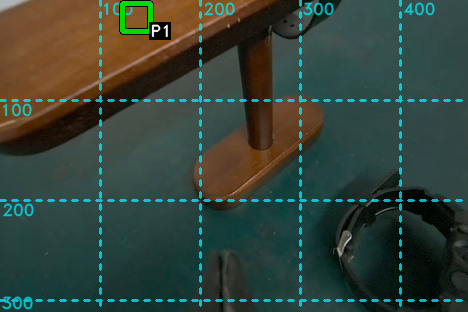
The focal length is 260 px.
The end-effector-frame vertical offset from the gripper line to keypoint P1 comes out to 7.7 cm up.
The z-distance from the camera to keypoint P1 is 8.9 cm.
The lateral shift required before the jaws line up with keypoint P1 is 2.9 cm to the left.
